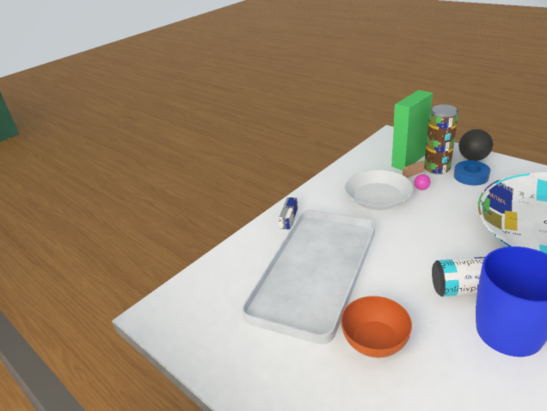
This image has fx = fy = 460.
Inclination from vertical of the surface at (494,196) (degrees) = 57
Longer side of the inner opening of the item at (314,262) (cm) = 26.7
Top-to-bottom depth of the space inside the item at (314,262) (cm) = 1.6
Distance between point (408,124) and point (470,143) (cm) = 14.2
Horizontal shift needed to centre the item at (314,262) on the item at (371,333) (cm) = 16.5
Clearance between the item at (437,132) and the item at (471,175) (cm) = 1.0
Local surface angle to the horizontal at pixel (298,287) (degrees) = 0
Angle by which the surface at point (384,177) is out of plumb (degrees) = 41
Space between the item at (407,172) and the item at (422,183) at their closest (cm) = 3.1
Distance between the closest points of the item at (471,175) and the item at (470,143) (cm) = 0.9
